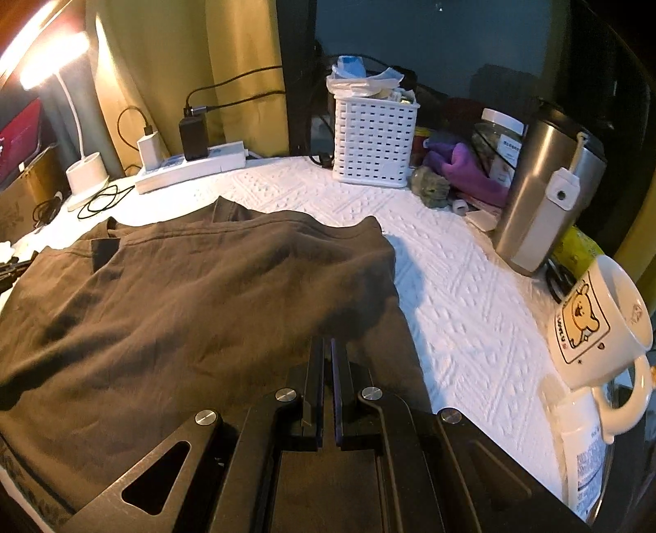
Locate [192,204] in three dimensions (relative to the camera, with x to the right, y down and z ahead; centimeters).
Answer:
(-16.8, -9.4, 27.5)

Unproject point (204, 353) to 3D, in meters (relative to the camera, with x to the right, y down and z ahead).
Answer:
(-0.071, 0.043, 0.132)

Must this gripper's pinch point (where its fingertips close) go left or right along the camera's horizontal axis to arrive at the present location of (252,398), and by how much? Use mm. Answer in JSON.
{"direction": "left", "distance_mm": 40}

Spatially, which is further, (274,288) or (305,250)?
(305,250)

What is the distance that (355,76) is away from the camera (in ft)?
0.698

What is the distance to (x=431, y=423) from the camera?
0.065 metres

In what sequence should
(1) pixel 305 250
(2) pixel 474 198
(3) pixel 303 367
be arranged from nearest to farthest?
1. (3) pixel 303 367
2. (1) pixel 305 250
3. (2) pixel 474 198

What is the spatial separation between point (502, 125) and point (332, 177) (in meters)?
0.252

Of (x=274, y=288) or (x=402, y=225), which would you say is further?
(x=402, y=225)

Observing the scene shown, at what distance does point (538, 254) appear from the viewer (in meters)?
0.168

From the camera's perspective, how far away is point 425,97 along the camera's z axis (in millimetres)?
443

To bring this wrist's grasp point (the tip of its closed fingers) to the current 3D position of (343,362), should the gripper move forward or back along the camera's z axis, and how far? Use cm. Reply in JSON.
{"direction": "back", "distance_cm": 3.3}

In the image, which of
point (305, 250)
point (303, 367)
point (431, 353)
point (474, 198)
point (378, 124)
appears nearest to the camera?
point (303, 367)

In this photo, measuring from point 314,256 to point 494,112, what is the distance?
31.7cm

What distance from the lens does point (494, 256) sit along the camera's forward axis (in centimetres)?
22.1

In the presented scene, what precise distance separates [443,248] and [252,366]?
19.8 centimetres

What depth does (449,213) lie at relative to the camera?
0.268m

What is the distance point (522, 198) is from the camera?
0.168 meters

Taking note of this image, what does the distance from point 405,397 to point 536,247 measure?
175 millimetres

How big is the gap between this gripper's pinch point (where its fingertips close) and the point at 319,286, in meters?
0.049

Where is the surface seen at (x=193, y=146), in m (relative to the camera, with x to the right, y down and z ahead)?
(-0.197, -0.200, 0.300)

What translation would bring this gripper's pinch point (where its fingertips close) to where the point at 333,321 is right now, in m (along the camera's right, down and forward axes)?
(0.003, -0.012, 0.021)

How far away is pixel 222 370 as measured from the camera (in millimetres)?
125

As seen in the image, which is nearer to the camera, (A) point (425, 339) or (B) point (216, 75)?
(A) point (425, 339)

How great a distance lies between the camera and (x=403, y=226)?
0.807ft

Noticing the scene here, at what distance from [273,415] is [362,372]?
40mm

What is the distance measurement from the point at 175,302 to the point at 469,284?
0.765ft
